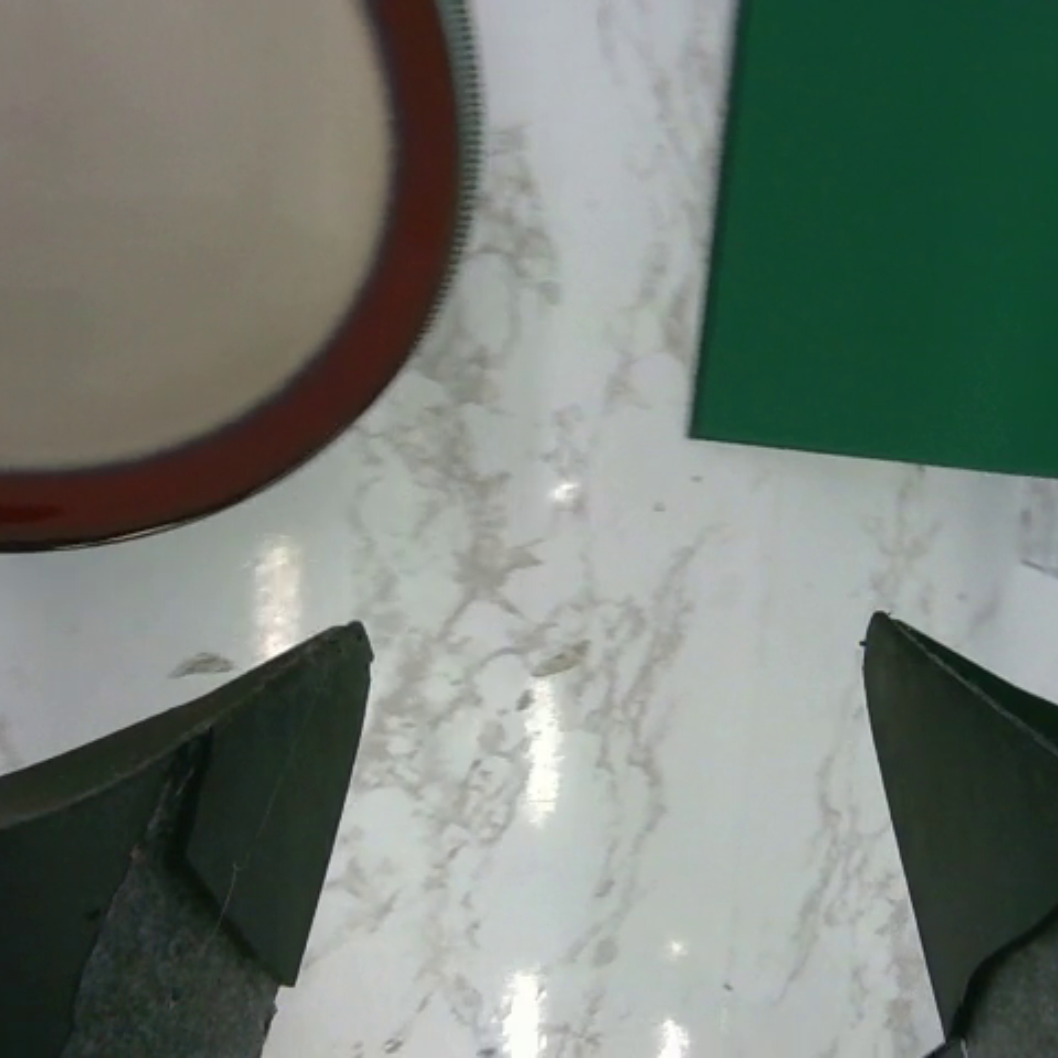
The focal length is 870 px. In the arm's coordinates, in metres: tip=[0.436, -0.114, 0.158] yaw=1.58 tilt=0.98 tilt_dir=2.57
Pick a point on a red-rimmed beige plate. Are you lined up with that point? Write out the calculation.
Red-rimmed beige plate: at (184, 210)
Where the gripper would land if it went straight down: (318, 555)
Gap right in the image ≈ -0.039 m
Gap up in the image ≈ 0.089 m
Image right, in the arm's axes = (cos(yaw), sin(yaw)) = (cos(1.58), sin(1.58)) = (-0.009, 1.000)
Image up, in the arm's axes = (-sin(yaw), cos(yaw)) = (-1.000, -0.009)
Move = gap right × image right + gap up × image up = -0.039 × (-0.009, 1.000) + 0.089 × (-1.000, -0.009) = (-0.089, -0.040) m
Target = tip + move = (0.436, -0.114) + (-0.089, -0.040) = (0.347, -0.154) m
Distance to move = √((-0.089)² + (-0.040)²) = 0.098 m
Lined up (within 0.02 m)? 0.098 ≥ 0.02, so no
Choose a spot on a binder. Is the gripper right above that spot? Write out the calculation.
Binder: at (948, 197)
Where the gripper would land if it went straight down: (318, 555)
Gap right in the image ≈ 0.274 m
Gap up in the image ≈ 0.140 m
Image right, in the arm's axes = (cos(yaw), sin(yaw)) = (cos(1.58), sin(1.58)) = (-0.009, 1.000)
Image up, in the arm's axes = (-sin(yaw), cos(yaw)) = (-1.000, -0.009)
Move = gap right × image right + gap up × image up = 0.274 × (-0.009, 1.000) + 0.140 × (-1.000, -0.009) = (-0.142, 0.273) m
Target = tip + move = (0.436, -0.114) + (-0.142, 0.273) = (0.294, 0.159) m
Distance to move = √((-0.142)² + 0.273²) = 0.308 m
Lined up (within 0.02 m)? 0.308 ≥ 0.02, so no
